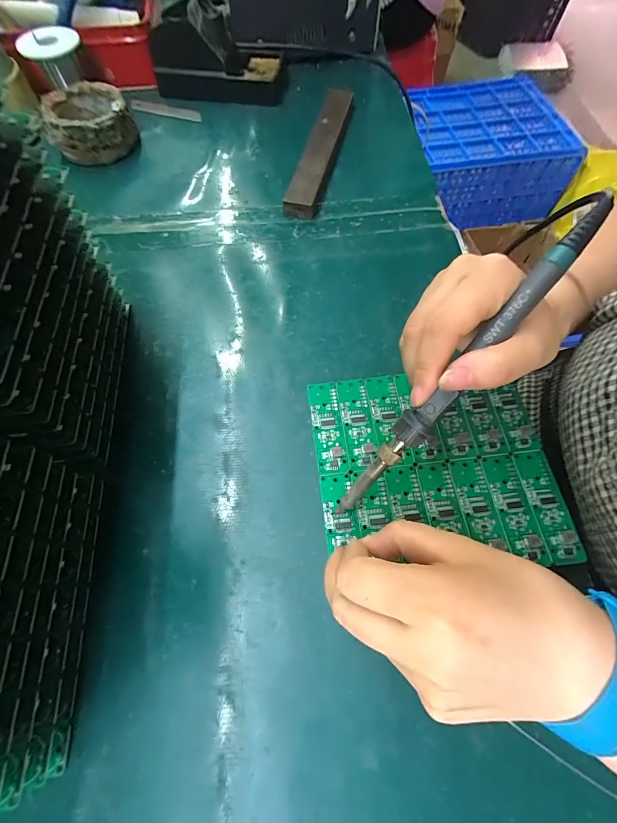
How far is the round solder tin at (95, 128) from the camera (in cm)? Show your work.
Edge pixels: (42, 124), (136, 124)
Real size across the line of sight ≈ 10.2 cm
Size in pixels = 136 - 42 = 94 px
Focal length ≈ 350 px
Distance = focal length * real size / size in pixels = 350 * 10.2 / 94 = 38.0 cm
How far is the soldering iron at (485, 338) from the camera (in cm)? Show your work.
Edge pixels: (606, 191), (336, 512)
Real size across the line of sight ≈ 22.6 cm
Size in pixels = sqrt((606 - 336)^2 + (512 - 191)^2) = 419 px
Distance = focal length * real size / size in pixels = 350 * 22.6 / 419 = 18.9 cm
